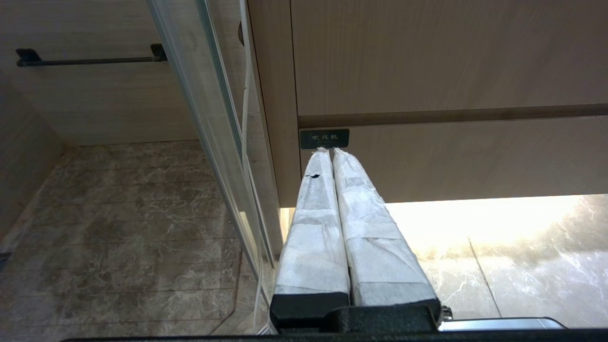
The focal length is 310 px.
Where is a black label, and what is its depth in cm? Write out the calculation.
Pixel: (325, 137)
Endpoints: (299, 140), (349, 138)
Apparent span = √((349 − 299)² + (140 − 138)²) = 50 px
True span ≈ 10.1 cm
Distance from the camera = focal length × true span / apparent span = 310 × 10.1 / 50 = 62.6 cm
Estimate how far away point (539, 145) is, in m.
0.657
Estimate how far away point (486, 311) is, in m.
0.796
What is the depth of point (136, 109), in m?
1.130
